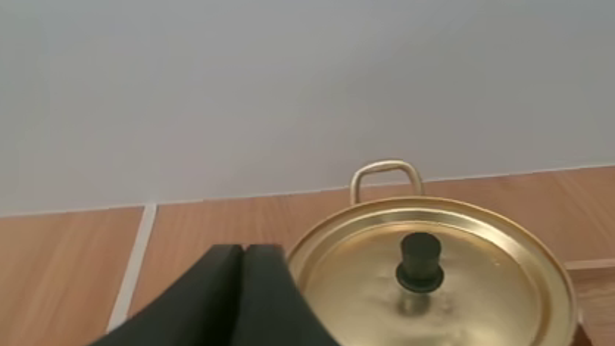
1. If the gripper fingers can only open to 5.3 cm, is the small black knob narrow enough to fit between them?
yes
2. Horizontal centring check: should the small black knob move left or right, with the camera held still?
left
